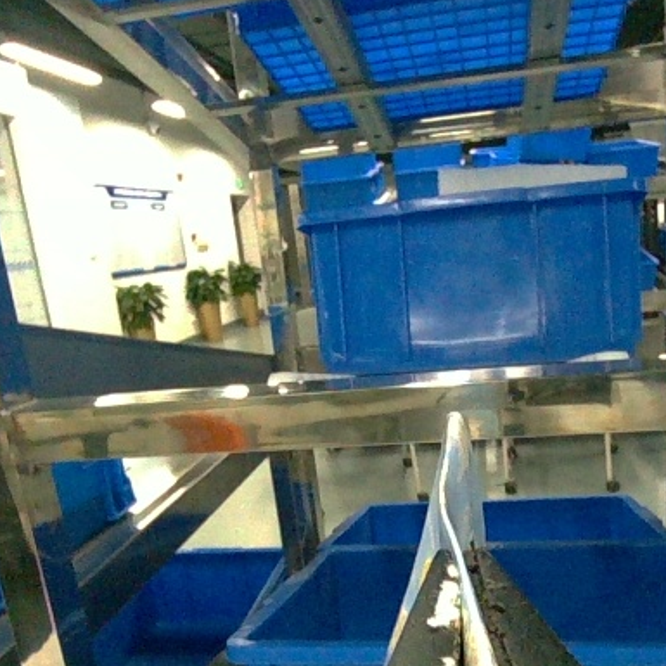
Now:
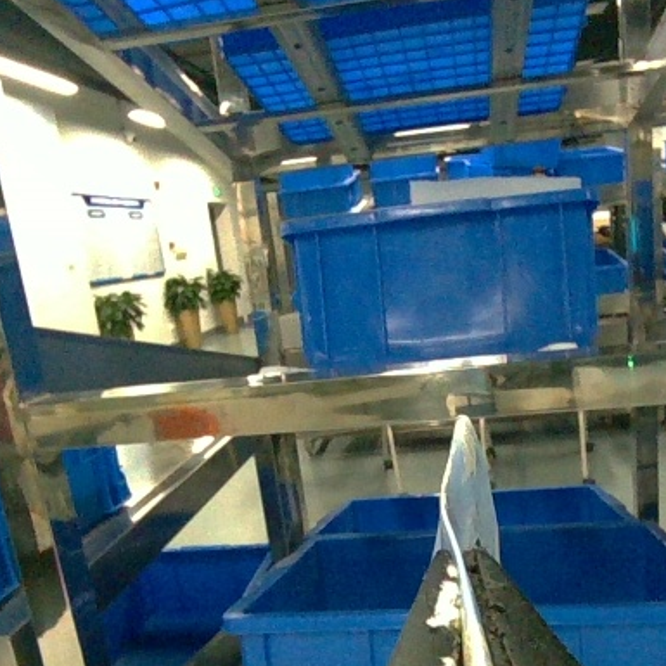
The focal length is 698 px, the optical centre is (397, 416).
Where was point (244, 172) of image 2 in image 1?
[262, 160]
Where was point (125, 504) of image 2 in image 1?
[129, 510]
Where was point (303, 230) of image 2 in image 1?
[321, 222]
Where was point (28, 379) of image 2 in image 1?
[11, 385]
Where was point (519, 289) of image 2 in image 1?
[556, 287]
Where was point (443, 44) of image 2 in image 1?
[476, 19]
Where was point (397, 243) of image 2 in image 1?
[422, 236]
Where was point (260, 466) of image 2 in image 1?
[274, 465]
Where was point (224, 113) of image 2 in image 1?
[241, 98]
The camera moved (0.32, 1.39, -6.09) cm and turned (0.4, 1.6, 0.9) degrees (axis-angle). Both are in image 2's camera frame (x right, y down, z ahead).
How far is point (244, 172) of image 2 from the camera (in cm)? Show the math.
Same point in image 1: (262, 160)
Lens distortion: small
Without the rotation = (262, 160) rotated by (-0.4, -1.6, -0.9) degrees = (238, 166)
Shift in x = 238 - 244 = -6 px, too small to triangulate
Depth: about 113.6 cm
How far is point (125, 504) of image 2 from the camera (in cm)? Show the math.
Same point in image 1: (129, 510)
Lens distortion: small
Without the rotation = (129, 510) rotated by (-0.4, -1.6, -0.9) degrees = (108, 520)
Shift in x = 108 - 125 = -17 px
Pixels from centre = 108 - 397 = -289 px
Depth = (focal length * move right - pixels from centre * move ahead) / shift = (698 * 0.32 - (-289) * (-6.09)) / (-17) = (223.36 - 1760.01) / (-17) = -1536.65 / (-17) = 90.4 cm
